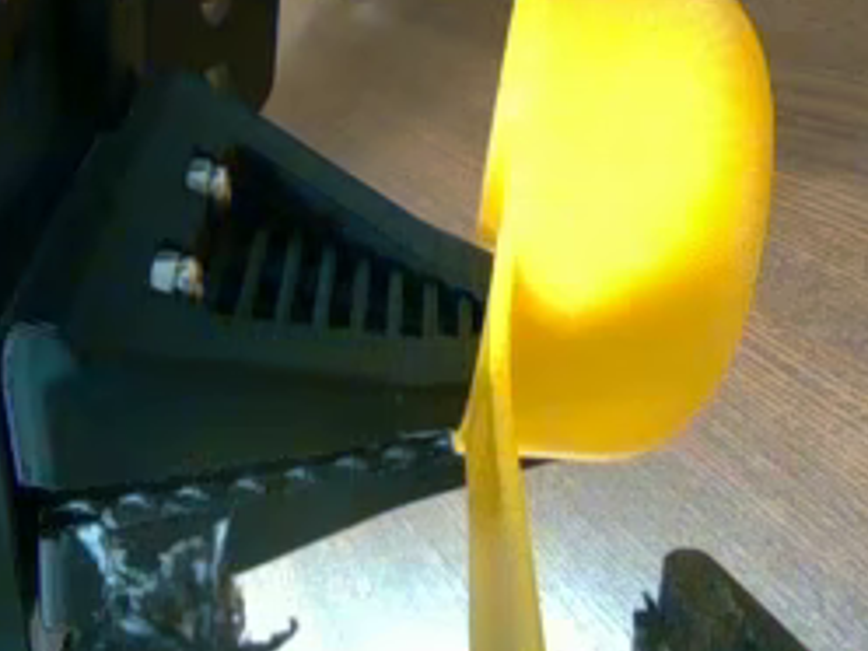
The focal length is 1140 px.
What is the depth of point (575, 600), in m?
0.352
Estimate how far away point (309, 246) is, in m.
0.161
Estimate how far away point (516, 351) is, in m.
0.129
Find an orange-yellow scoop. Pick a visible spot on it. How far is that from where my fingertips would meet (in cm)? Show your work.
Where the fingertips would meet: pixel (450, 601), depth ≈ 9.5 cm
Orange-yellow scoop: pixel (628, 162), depth ≈ 12.9 cm
Forward = object depth − fingertip depth = 12.9 − 9.5 = 3.4 cm
Right of the fingertips ≈ 2.0 cm
Down from the fingertips ≈ -3.7 cm
Straight-line distance = √(forward² + right² + down²) = √(3.4² + 2.0² + (-3.7)²) = 5.4 cm
